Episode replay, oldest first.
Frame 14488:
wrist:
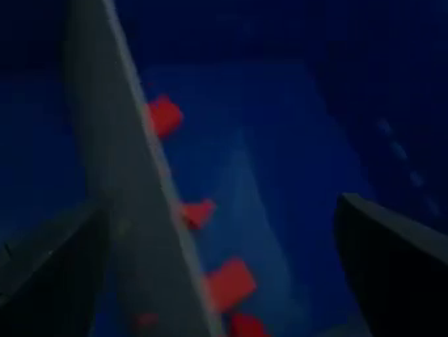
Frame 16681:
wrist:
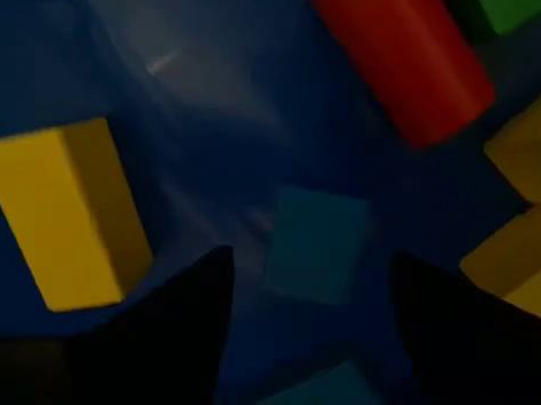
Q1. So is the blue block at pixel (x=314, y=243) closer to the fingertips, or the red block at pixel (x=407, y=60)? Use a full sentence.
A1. Among the blue block at pixel (x=314, y=243) and the red block at pixel (x=407, y=60), the end effector's fingertips are closer to the blue block.

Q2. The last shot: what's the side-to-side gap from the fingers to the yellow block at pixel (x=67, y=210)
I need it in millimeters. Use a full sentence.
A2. In the left-right direction, the yellow block at pixel (x=67, y=210) is displaced from the claw by 80 millimetres left.

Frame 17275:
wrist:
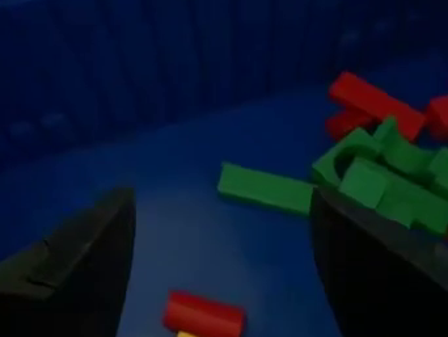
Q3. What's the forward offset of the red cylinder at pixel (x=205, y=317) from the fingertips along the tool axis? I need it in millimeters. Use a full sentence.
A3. Moving straight along its axis, the tool tip reaches the level of the red cylinder at pixel (x=205, y=317) after 151 millimetres.

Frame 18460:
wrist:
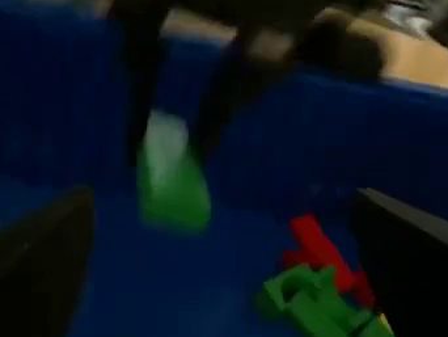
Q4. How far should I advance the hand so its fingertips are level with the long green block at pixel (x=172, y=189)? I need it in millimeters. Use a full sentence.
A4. For the fingertips to be even with the long green block at pixel (x=172, y=189), the arm must advance 79 millimetres.

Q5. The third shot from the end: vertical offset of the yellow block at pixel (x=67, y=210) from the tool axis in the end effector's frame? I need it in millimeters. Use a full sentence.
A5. Measured in the wrist cam image, the yellow block at pixel (x=67, y=210)'s vertical distance from the end effector's aim line is 10 millimetres up.

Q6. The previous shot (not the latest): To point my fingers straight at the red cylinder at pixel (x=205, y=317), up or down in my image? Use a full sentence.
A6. For the jaws to point directly at the red cylinder at pixel (x=205, y=317), the camera frame direction is down.

